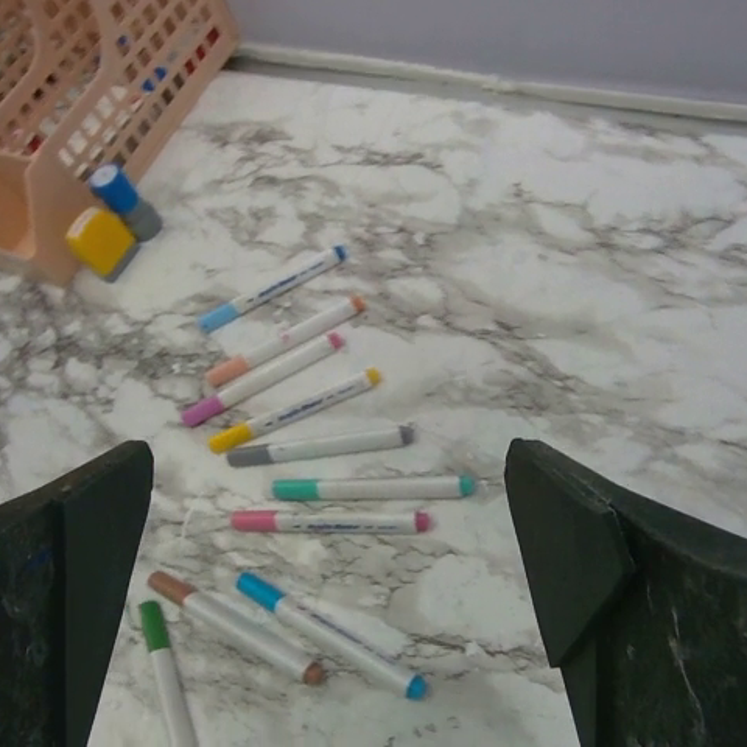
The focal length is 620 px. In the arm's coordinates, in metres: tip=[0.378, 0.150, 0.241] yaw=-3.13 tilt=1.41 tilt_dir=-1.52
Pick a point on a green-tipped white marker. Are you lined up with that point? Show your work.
Green-tipped white marker: pixel (154, 629)
Where the gripper would land if lowered straight down: (435, 606)
Gap right in the image ≈ -0.168 m
Gap up in the image ≈ -0.005 m
Image right, in the arm's axes = (cos(yaw), sin(yaw)) = (cos(-3.13), sin(-3.13)) = (-1.000, -0.012)
Image up, in the arm's axes = (-sin(yaw), cos(yaw)) = (0.012, -1.000)
Move = gap right * image right + gap up * image up = -0.168 * (-1.000, -0.012) + (-0.005) * (0.012, -1.000) = (0.168, 0.007) m
New position = tip + move = (0.378, 0.150) + (0.168, 0.007) = (0.546, 0.157) m
Distance to move = sqrt(0.168^2 + 0.007^2) = 0.168 m
Lined up (within 0.02 m)? 0.168 >= 0.02, so no
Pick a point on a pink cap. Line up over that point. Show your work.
Pink cap: pixel (245, 520)
Where the gripper would land if lowered straight down: (435, 606)
Gap right in the image ≈ -0.112 m
Gap up in the image ≈ 0.056 m
Image right, in the arm's axes = (cos(yaw), sin(yaw)) = (cos(-3.13), sin(-3.13)) = (-1.000, -0.012)
Image up, in the arm's axes = (-sin(yaw), cos(yaw)) = (0.012, -1.000)
Move = gap right * image right + gap up * image up = -0.112 * (-1.000, -0.012) + 0.056 * (0.012, -1.000) = (0.113, -0.055) m
New position = tip + move = (0.378, 0.150) + (0.113, -0.055) = (0.491, 0.095) m
Distance to move = sqrt(0.113^2 + (-0.055)^2) = 0.126 m
Lined up before the move (within 0.02 m)? 0.126 >= 0.02, so no
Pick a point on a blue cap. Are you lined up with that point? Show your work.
Blue cap: pixel (251, 584)
Where the gripper would land if lowered straight down: (435, 606)
Gap right in the image ≈ -0.107 m
Gap up in the image ≈ 0.017 m
Image right, in the arm's axes = (cos(yaw), sin(yaw)) = (cos(-3.13), sin(-3.13)) = (-1.000, -0.012)
Image up, in the arm's axes = (-sin(yaw), cos(yaw)) = (0.012, -1.000)
Move = gap right * image right + gap up * image up = -0.107 * (-1.000, -0.012) + 0.017 * (0.012, -1.000) = (0.107, -0.016) m
New position = tip + move = (0.378, 0.150) + (0.107, -0.016) = (0.485, 0.134) m
Distance to move = sqrt(0.107^2 + (-0.016)^2) = 0.108 m
Lined up (within 0.02 m)? 0.108 >= 0.02, so no
